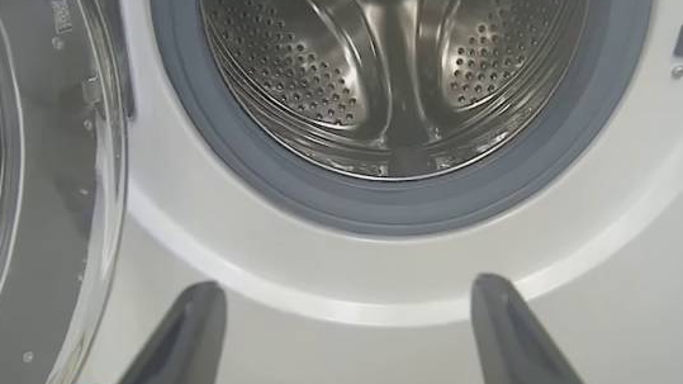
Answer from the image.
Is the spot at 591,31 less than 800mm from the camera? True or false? True
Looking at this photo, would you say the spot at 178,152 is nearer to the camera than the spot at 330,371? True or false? True
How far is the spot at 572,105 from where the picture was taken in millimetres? 437mm
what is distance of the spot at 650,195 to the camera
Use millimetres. 456mm
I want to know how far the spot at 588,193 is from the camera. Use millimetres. 466mm
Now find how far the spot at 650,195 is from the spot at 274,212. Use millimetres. 278mm
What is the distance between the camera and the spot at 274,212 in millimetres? 475mm
